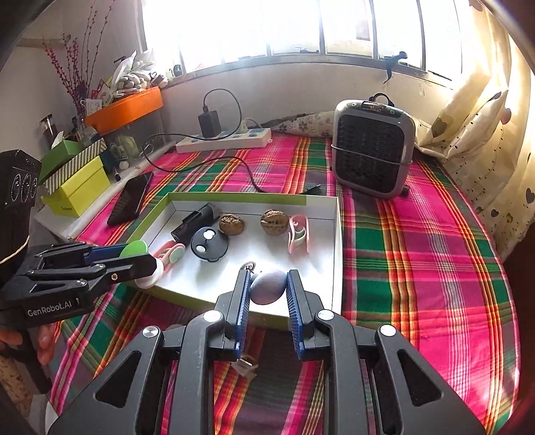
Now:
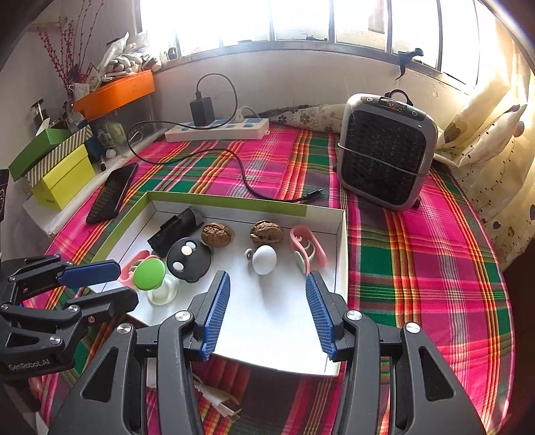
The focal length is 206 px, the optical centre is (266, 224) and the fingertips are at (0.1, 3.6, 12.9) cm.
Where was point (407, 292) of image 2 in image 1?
[399, 264]
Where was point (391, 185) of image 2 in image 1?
[379, 175]
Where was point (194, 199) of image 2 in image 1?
[211, 197]
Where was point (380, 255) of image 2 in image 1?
[372, 235]
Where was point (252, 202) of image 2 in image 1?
[260, 196]
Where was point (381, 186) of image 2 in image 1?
[370, 177]
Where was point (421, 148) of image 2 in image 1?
[400, 141]
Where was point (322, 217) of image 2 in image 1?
[320, 205]
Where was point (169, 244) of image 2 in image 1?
[191, 232]
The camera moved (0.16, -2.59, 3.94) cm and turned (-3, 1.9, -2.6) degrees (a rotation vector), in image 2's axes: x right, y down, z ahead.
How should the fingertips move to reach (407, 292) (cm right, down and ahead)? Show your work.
Same point in image 1: (399, 264)
Lens distortion: too large to triangulate
Estimated depth: about 15.5 cm
Right of the camera: about 13.5 cm
Down from the camera: about 6.5 cm
From the fingertips = (right, down, depth) - fingertips = (13.5, 6.5, 15.5) - (0.1, 3.6, 12.9) = (13.4, 2.9, 2.6) cm
Is that point where the fingertips would close? no
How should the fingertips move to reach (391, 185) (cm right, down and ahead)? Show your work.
Same point in image 1: (379, 175)
Lens distortion: too large to triangulate
Estimated depth: about 20.5 cm
Right of the camera: about 14.7 cm
Down from the camera: about -4.6 cm
From the fingertips = (right, down, depth) - fingertips = (14.7, -4.6, 20.5) - (0.1, 3.6, 12.9) = (14.6, -8.2, 7.6) cm
Is that point where the fingertips would close? no
